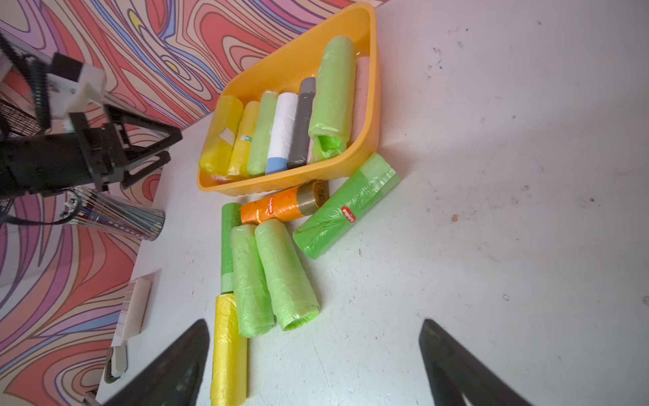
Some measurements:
the yellow roll at pixel (226, 367) vertical displacement from fingertip boresight, wrist camera: Down by 237 millimetres
the labelled green roll at pixel (255, 316) left/right of gripper: Left
side shift to align with the bright green roll at pixel (373, 181): Right by 68 millimetres
the yellow roll at pixel (226, 367) distance along gripper axis: 120 millimetres
TCP advance needed to reach the bright green roll at pixel (373, 181): 188 millimetres
required lateral move for the yellow roll at pixel (226, 367): Left
